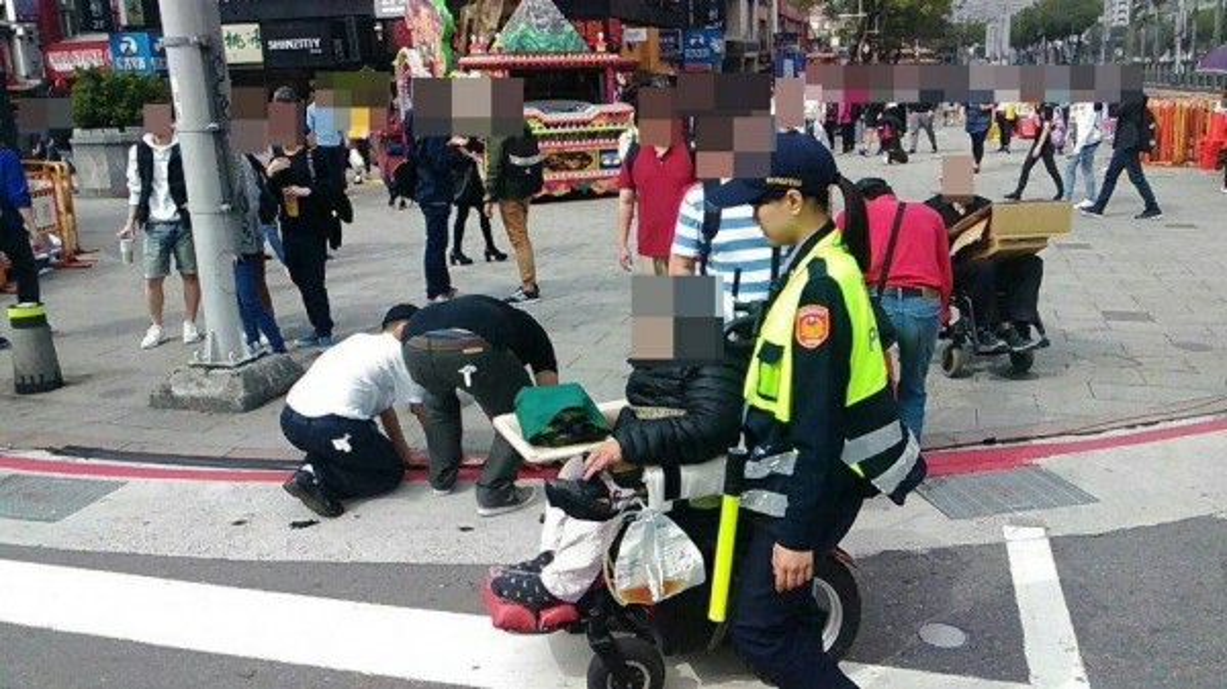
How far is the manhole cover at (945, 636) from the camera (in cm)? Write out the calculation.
Edge pixels: (917, 631), (966, 642)
True size ≈ 17.7 cm
Apparent size = √((966 - 917)² + (642 - 631)²) = 50 px
Focal length ≈ 1050 px
Depth = focal length × true size / apparent size = 1050 × 17.7 / 50 = 371.7 cm
